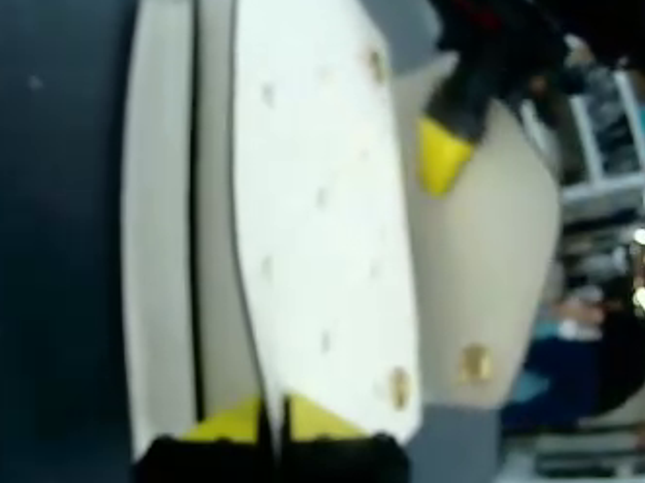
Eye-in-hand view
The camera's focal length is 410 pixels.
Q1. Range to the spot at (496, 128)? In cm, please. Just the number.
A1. 18.9

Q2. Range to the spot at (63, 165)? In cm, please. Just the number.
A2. 10.6

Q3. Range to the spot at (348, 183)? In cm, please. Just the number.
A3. 16.0

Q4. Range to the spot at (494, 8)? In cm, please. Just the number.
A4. 14.3

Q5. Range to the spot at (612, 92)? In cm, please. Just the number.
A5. 198.0

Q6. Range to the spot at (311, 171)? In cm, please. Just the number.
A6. 13.9

